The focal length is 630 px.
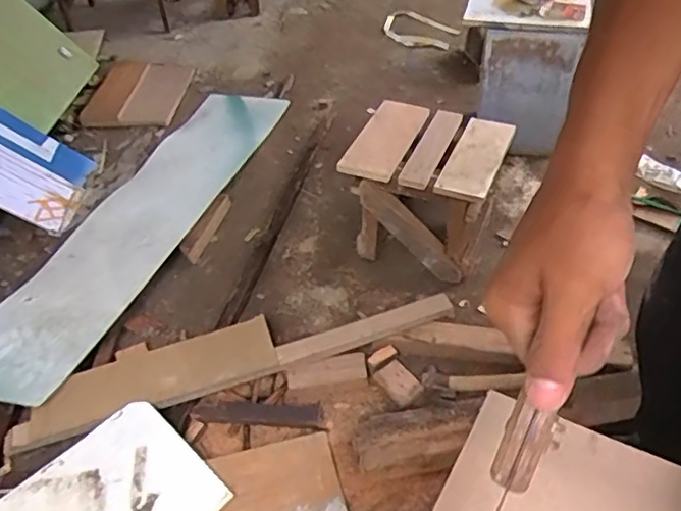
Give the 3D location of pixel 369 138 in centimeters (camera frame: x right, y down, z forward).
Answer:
(6.3, -25.2, 134.2)

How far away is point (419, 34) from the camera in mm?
2428

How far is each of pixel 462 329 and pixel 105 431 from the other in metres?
0.67

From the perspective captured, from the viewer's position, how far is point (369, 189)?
4.299ft

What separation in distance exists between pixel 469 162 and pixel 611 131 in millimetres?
1001

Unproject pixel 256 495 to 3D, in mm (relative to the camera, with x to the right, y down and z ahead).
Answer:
(-133, 381, 1011)

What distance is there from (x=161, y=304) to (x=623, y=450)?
3.488 feet

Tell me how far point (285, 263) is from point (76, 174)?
2.289ft

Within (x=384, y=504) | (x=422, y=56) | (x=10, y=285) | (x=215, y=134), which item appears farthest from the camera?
(x=422, y=56)

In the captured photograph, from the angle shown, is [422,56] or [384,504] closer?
[384,504]

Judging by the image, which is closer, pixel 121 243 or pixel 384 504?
pixel 384 504

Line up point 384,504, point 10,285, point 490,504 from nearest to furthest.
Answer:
point 490,504 → point 384,504 → point 10,285

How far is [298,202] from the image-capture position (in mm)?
1620

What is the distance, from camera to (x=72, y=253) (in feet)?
4.71

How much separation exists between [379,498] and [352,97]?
1.40 m

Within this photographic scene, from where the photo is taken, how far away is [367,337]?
3.995ft

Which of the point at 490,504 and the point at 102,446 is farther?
the point at 102,446

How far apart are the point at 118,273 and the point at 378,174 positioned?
59.1 cm

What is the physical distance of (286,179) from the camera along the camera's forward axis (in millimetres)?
1711

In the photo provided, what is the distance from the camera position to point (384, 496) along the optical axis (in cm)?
103.4

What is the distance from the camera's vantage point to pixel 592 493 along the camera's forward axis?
0.45 meters

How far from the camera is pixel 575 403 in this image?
112.2 centimetres

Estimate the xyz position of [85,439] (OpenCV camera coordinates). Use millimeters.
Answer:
(-424, 305, 1062)
